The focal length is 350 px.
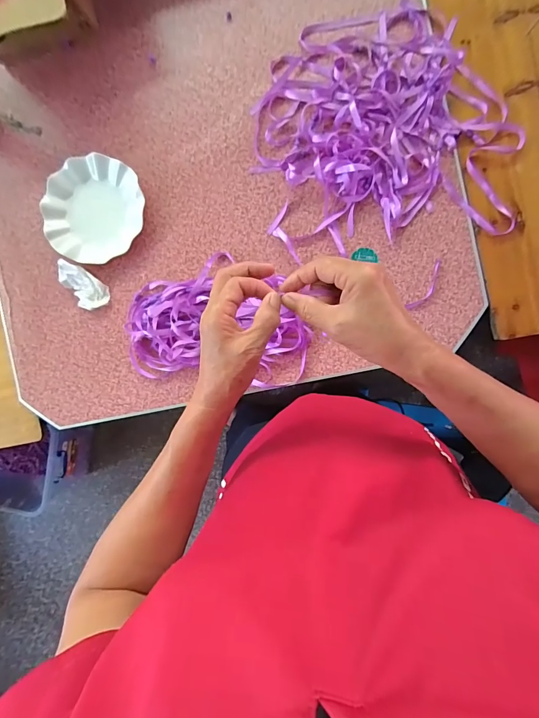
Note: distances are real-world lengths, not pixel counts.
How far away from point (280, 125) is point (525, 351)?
103.6 cm

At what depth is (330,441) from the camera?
0.37 m

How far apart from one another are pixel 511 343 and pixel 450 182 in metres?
0.83

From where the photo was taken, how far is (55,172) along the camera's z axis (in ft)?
2.04

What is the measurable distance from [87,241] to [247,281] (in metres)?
0.45

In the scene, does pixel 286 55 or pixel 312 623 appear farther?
pixel 286 55

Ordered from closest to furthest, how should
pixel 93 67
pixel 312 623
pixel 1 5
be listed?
pixel 312 623 < pixel 1 5 < pixel 93 67

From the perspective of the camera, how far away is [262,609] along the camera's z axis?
0.18m

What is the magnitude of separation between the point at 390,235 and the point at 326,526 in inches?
19.68

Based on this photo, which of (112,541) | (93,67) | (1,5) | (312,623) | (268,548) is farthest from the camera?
(93,67)

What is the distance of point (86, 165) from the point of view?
616mm

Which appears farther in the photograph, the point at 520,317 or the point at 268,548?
the point at 520,317

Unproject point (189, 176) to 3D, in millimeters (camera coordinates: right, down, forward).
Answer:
(-141, -323, 620)

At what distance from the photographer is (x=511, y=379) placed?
123.3 cm

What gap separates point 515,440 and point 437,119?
20.87 inches

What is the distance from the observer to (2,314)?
660 millimetres

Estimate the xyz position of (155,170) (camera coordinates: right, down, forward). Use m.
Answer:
(-0.202, -0.335, 0.625)

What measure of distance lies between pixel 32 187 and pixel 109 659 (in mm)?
747

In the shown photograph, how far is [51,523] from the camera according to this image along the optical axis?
4.911 feet

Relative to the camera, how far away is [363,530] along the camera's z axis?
0.711 feet

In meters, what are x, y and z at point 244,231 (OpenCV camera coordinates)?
(-0.043, -0.222, 0.612)

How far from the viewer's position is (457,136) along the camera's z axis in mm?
562
